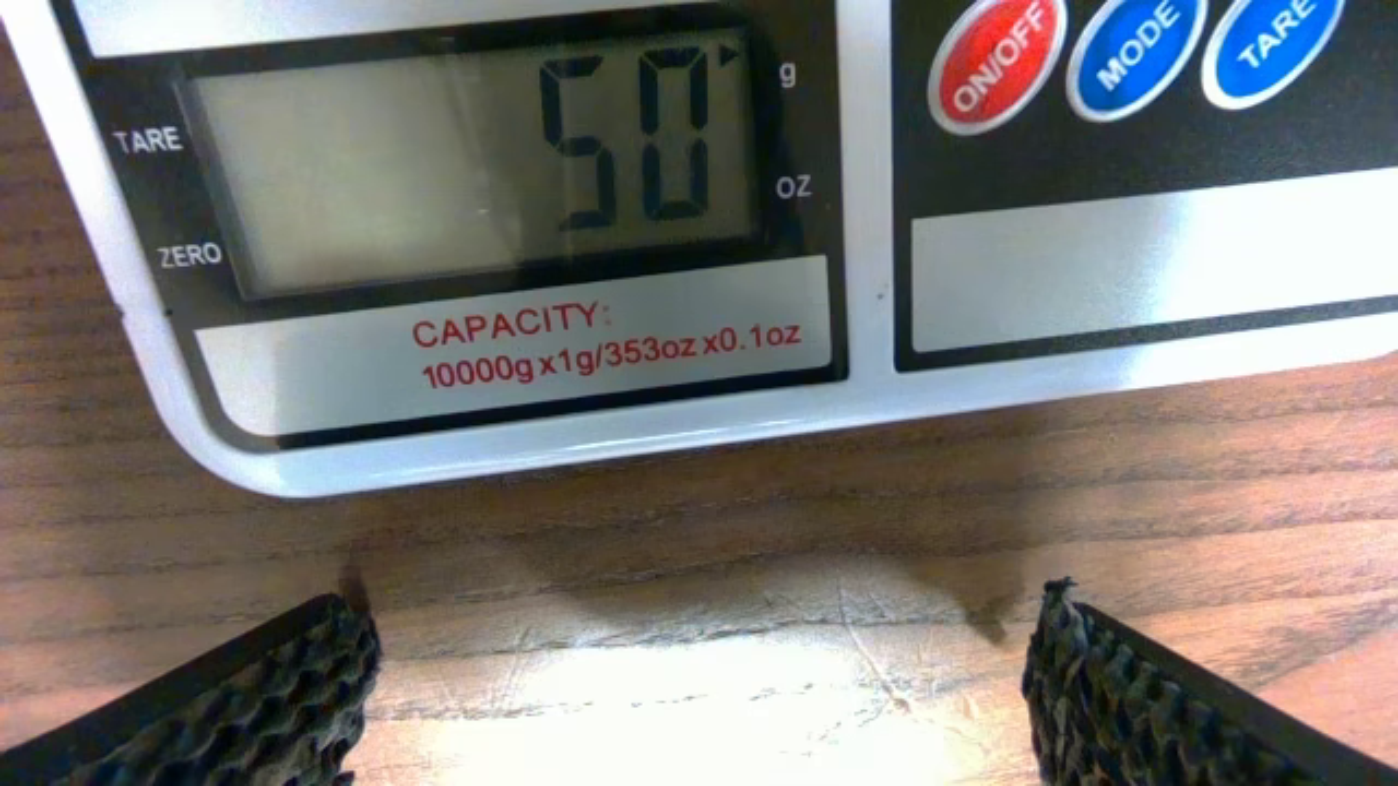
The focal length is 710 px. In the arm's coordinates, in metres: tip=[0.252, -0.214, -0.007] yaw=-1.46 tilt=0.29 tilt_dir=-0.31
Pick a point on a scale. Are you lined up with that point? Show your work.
Scale: at (512, 236)
Going straight down, the gripper lands at: (691, 617)
Error right in the image: about -0.020 m
Error up in the image: about 0.054 m
Image right, in the arm's axes = (cos(yaw), sin(yaw)) = (cos(-1.46), sin(-1.46)) = (0.111, -0.994)
Image up, in the arm's axes = (-sin(yaw), cos(yaw)) = (0.994, 0.111)
Move = error right * image right + error up * image up = -0.020 * (0.111, -0.994) + 0.054 * (0.994, 0.111) = (0.051, 0.026) m
Goal = tip + move = (0.252, -0.214) + (0.051, 0.026) = (0.303, -0.188) m
Distance to move = sqrt(0.051^2 + 0.026^2) = 0.057 m
Lined up (within 0.02 m)? 0.057 >= 0.02, so no
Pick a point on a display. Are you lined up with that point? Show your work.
Display: at (416, 167)
Going straight down, the gripper lands at: (691, 617)
Error right in the image: about -0.029 m
Error up in the image: about 0.060 m
Image right, in the arm's axes = (cos(yaw), sin(yaw)) = (cos(-1.46), sin(-1.46)) = (0.111, -0.994)
Image up, in the arm's axes = (-sin(yaw), cos(yaw)) = (0.994, 0.111)
Move = error right * image right + error up * image up = -0.029 * (0.111, -0.994) + 0.060 * (0.994, 0.111) = (0.056, 0.035) m
Goal = tip + move = (0.252, -0.214) + (0.056, 0.035) = (0.308, -0.179) m
Distance to move = sqrt(0.056^2 + 0.035^2) = 0.066 m
Lined up (within 0.02 m)? 0.066 >= 0.02, so no
